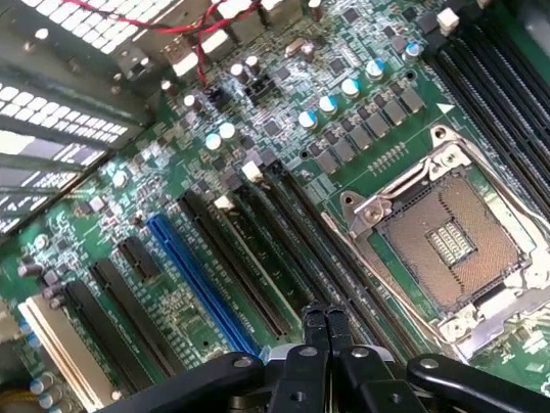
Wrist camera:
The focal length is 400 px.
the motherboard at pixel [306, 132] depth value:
20.8cm
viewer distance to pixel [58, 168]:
20.2cm
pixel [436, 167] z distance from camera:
19.6cm
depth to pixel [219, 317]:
20.6cm
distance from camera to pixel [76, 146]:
19.4cm
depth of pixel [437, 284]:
19.6cm
